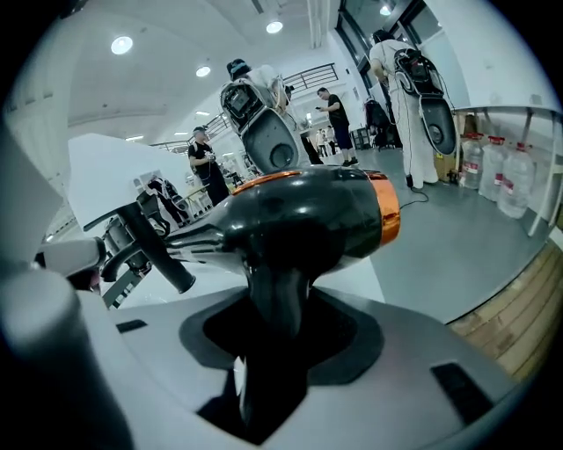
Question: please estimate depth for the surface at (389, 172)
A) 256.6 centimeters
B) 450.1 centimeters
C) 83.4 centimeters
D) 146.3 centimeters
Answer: D

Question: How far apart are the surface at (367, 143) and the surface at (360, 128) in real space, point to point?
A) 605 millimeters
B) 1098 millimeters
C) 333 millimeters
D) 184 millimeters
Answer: A

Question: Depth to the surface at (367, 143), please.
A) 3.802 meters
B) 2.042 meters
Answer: A

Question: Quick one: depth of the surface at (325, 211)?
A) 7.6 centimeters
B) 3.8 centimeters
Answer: A

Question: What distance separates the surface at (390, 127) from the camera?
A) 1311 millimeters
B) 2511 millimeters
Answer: B

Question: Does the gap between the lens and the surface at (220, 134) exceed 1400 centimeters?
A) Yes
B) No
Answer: B

